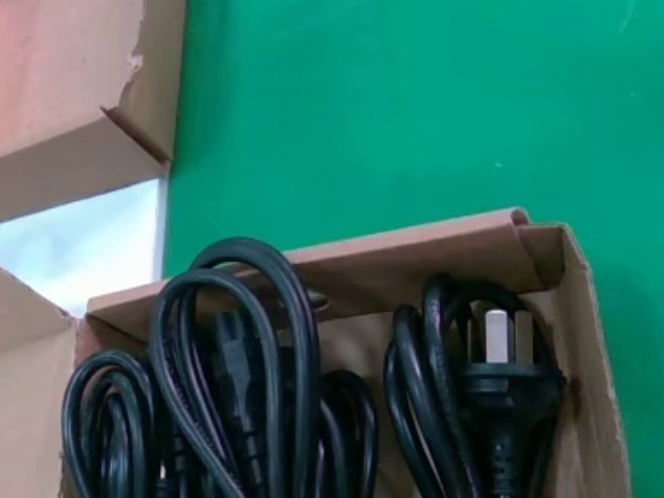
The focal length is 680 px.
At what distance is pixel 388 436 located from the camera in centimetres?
24.9

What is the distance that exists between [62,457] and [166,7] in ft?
0.774

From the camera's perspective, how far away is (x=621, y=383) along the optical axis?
9.07 inches

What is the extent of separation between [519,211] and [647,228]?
0.063m

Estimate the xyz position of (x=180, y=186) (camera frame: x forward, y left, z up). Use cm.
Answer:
(34.5, 7.8, 3.2)

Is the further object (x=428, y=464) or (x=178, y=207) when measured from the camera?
(x=178, y=207)

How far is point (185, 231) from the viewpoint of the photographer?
33.4 centimetres

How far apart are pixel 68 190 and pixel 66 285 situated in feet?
0.168

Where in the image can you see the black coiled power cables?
(273,433)

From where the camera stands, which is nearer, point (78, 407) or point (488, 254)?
point (488, 254)

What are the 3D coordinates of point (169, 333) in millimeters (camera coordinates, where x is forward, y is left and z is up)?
(218, 54, -28)

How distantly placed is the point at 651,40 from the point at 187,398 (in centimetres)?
21.4

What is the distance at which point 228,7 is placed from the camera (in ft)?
1.244

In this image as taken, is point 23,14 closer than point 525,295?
No

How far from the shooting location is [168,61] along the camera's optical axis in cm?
35.5

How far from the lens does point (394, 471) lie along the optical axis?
0.244 metres

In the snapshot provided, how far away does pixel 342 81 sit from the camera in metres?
0.327

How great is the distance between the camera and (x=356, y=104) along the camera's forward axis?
12.59 inches
